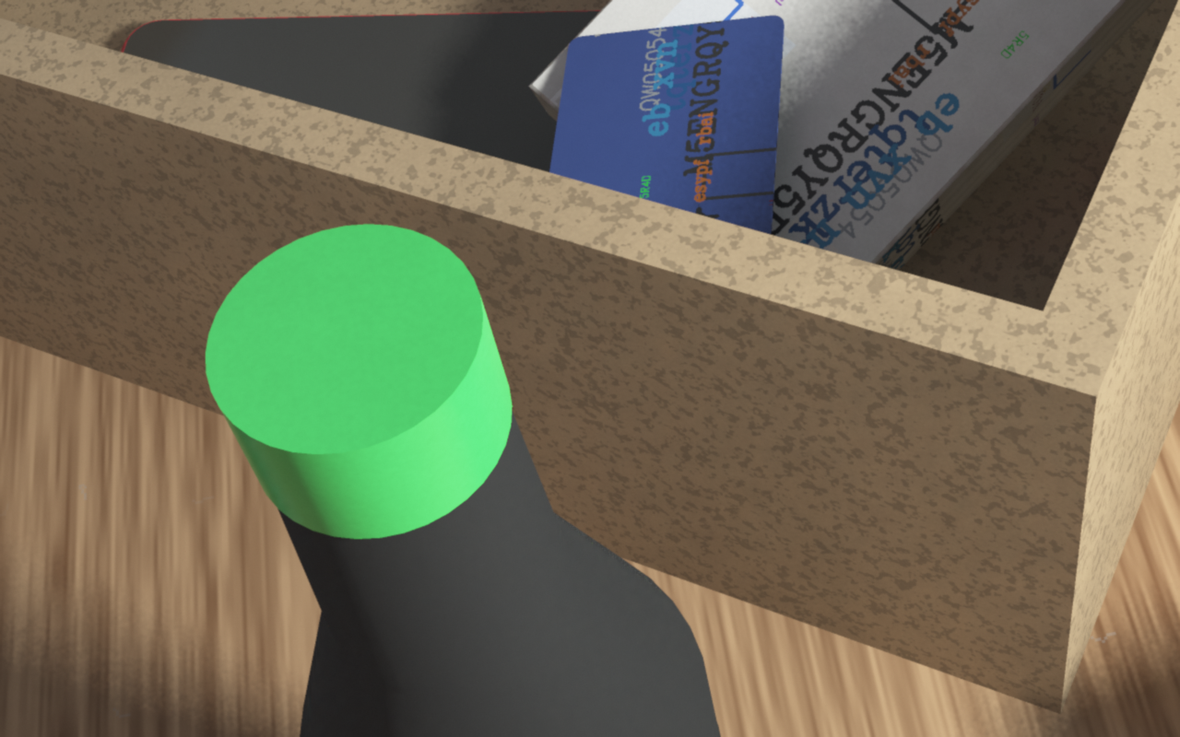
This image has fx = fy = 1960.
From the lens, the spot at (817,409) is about 36.2 centimetres away.
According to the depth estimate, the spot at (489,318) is 39.1 centimetres from the camera.
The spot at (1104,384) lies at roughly 32.4 centimetres from the camera.
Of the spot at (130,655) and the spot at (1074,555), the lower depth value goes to the spot at (1074,555).
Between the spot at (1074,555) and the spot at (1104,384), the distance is 4.9 centimetres.
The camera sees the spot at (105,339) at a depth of 48.9 centimetres.
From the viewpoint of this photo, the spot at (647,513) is 42.9 centimetres away.
